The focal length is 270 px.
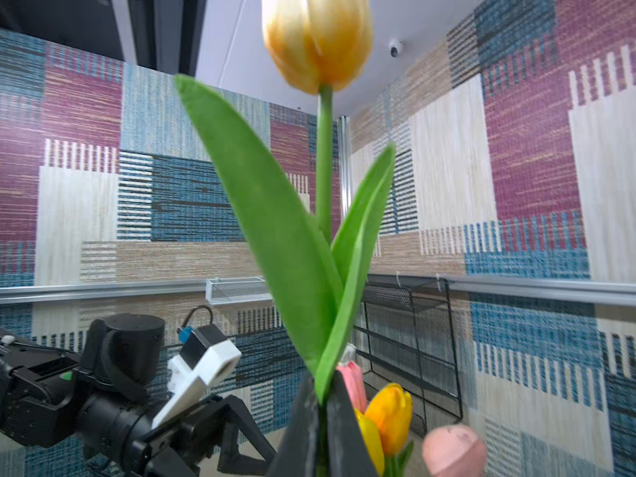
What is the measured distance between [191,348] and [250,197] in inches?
9.08

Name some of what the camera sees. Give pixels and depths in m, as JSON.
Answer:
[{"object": "cream-yellow tulip", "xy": [318, 41], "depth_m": 0.084}]

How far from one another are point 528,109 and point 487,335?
43.8 cm

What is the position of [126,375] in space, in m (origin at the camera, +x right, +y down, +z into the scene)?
(-0.195, 0.130, 0.277)

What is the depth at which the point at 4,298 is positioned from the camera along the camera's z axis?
549 mm

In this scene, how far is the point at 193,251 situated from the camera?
2.441 ft

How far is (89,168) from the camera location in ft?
2.10

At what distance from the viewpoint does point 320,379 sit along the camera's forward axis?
0.266 ft

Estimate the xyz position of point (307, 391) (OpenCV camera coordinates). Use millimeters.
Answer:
(-3, 43, 81)

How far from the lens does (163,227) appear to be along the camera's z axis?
0.71 metres

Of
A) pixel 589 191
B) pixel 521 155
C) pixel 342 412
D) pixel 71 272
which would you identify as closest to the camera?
pixel 342 412

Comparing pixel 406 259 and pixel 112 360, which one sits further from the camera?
pixel 406 259

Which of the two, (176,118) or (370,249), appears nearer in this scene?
(370,249)

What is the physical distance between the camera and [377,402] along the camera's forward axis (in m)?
0.21

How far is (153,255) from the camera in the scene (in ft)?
2.29

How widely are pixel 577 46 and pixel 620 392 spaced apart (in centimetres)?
52.5

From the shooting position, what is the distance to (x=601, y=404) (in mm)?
436

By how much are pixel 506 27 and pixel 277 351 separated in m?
0.93
